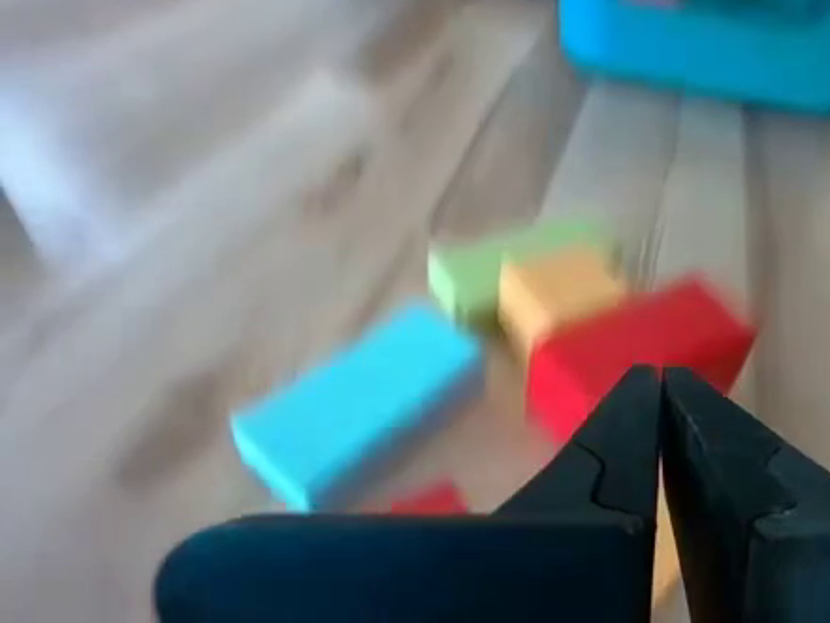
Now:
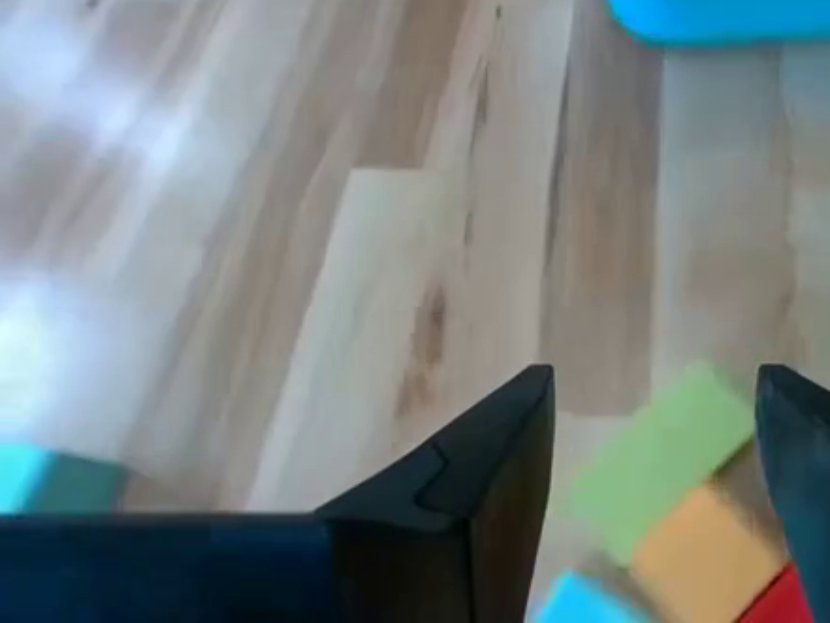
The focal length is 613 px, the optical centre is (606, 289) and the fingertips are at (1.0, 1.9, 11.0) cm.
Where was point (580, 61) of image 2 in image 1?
[528, 69]
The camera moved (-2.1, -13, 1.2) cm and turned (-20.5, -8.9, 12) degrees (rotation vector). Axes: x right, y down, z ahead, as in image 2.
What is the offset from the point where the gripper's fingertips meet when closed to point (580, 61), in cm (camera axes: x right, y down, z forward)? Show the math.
Same point in image 1: (528, 69)
Lens distortion: small
With the camera's turn undone = (528, 69) rotated by (20.5, 8.9, -12) degrees = (538, -204)
Disparity in y = -204 - 61 = -265 px
Pixels from centre = -204 - 289 = -493 px
Depth = (focal length * move down - pixels from centre * move ahead) / disparity = (613 * (-13) - (-493) * 1.2) / (-265) = (-7969 - (-591.6)) / (-265) = -7377.4 / (-265) = 27.8 cm
Right of the camera = (x - centre x) * depth / focal length = (580 - 606) * 27.8 / 613 = -1.2 cm
Down from the camera = (y - centre y) * depth / focal length = (61 - 289) * 27.8 / 613 = -10.3 cm
From the fingertips = (right, down, depth) - fingertips = (-1.2, -10.3, 27.8) - (1.0, 1.9, 11.0) = (-2.2, -12.2, 16.8) cm
Would the fingertips close on that exact spot? no
